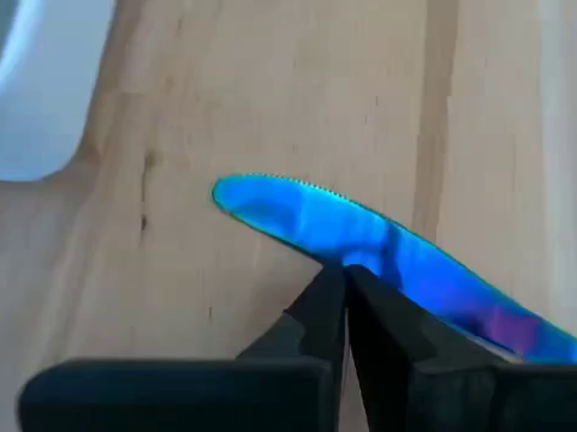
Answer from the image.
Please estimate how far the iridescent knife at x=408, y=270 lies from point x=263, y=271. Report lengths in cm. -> ~3.9 cm
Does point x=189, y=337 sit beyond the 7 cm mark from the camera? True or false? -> true
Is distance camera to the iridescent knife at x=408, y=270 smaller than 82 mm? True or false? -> false
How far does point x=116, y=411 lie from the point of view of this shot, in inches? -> ~1.4 in
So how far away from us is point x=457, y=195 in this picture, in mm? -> ~112 mm
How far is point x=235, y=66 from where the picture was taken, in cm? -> ~11.8 cm
